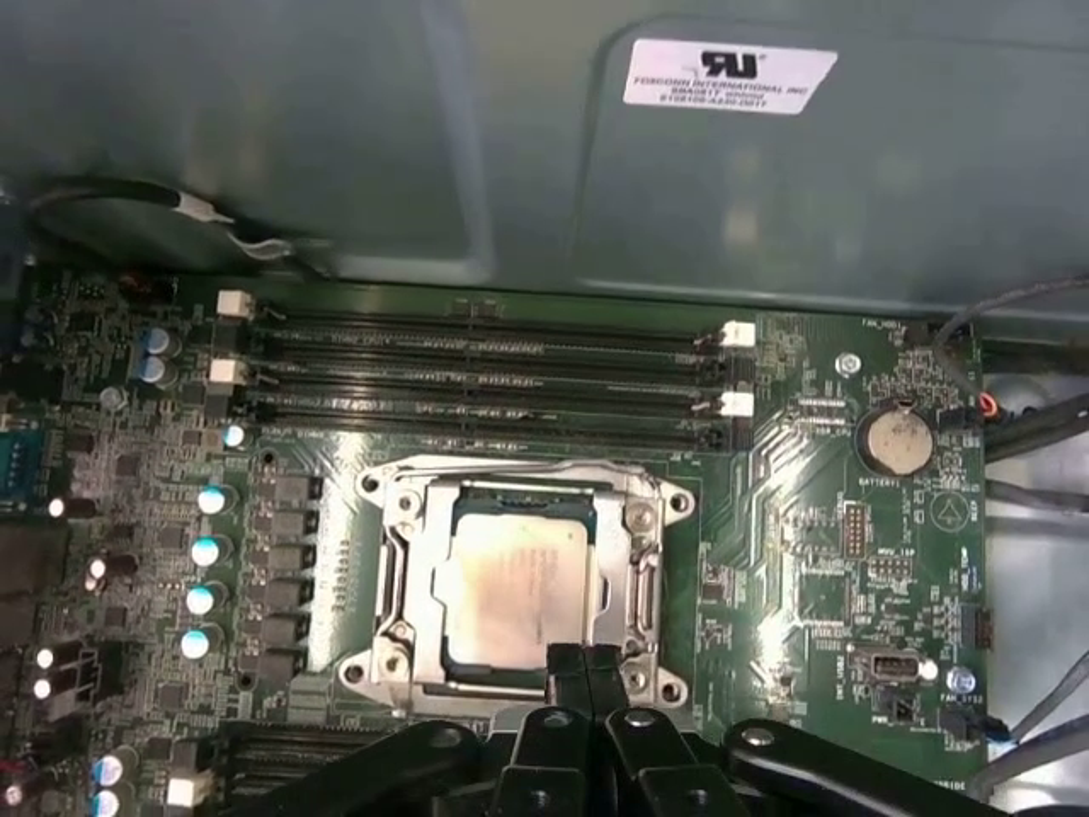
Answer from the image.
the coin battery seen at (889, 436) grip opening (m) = 0.023
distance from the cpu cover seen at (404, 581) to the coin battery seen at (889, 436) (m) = 0.152
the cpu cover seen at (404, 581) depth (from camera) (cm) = 19.8
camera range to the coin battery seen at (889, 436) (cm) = 20.4
